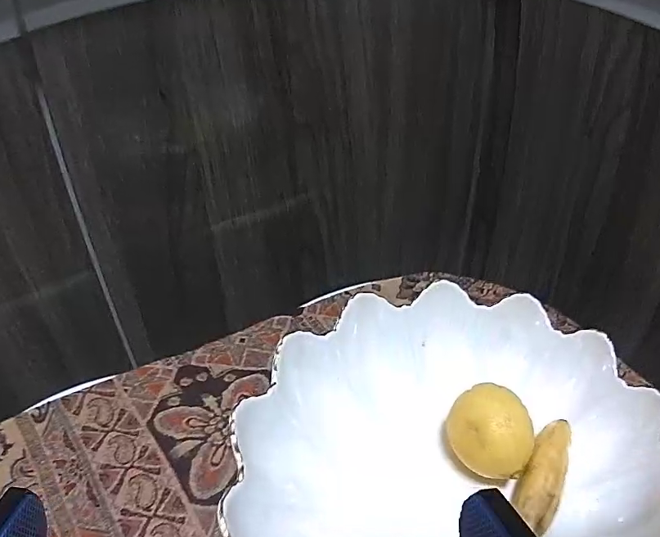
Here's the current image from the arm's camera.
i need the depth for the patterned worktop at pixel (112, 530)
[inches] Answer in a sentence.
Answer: In camera coordinates, the patterned worktop at pixel (112, 530) has a depth of 10.5in.
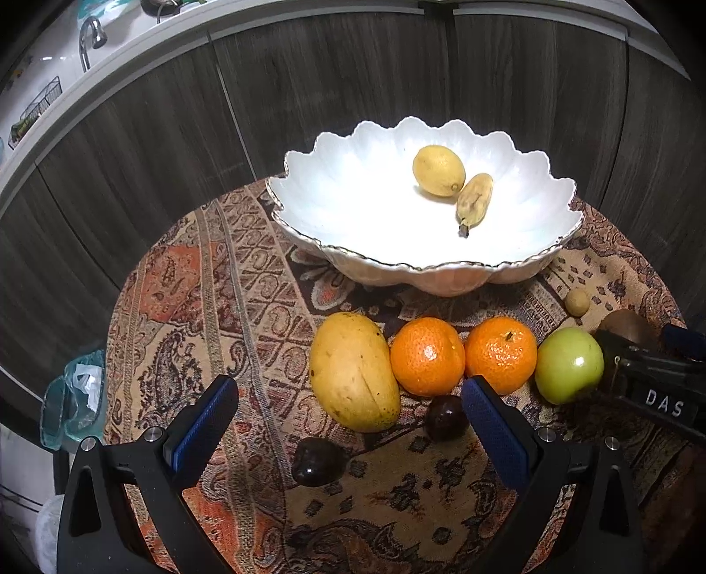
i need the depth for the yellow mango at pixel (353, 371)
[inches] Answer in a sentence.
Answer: In camera coordinates, the yellow mango at pixel (353, 371) has a depth of 5.6in.
